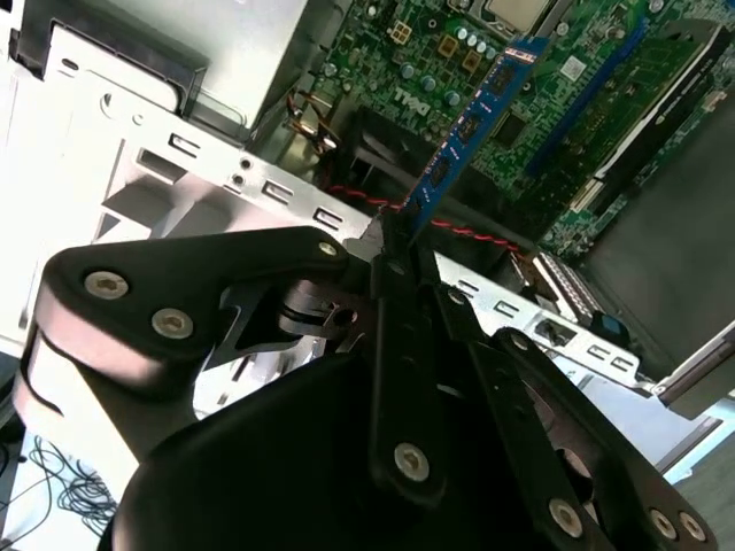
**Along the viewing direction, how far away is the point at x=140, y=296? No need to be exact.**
About 8 centimetres.

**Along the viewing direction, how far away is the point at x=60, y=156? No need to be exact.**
About 34 centimetres.

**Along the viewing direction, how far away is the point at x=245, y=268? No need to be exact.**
About 10 centimetres.

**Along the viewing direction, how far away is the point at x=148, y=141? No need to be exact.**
About 17 centimetres.

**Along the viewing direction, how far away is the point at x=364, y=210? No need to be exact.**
About 19 centimetres.

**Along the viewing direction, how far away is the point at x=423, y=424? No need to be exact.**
About 7 centimetres.

